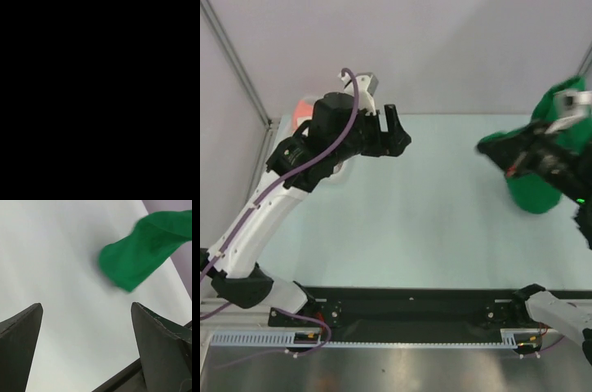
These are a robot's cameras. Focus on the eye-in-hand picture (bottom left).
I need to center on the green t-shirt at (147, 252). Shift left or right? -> Right, I think.
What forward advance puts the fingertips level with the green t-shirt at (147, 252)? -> About 27.3 cm, forward only.
